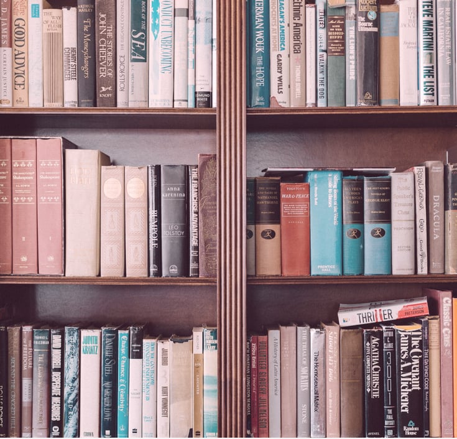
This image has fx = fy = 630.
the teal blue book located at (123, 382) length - 23 cm
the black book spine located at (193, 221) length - 24 cm
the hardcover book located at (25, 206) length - 28 cm
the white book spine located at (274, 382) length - 23 cm
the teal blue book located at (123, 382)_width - 2 cm
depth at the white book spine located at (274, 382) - 134 cm
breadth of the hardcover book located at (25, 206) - 5 cm
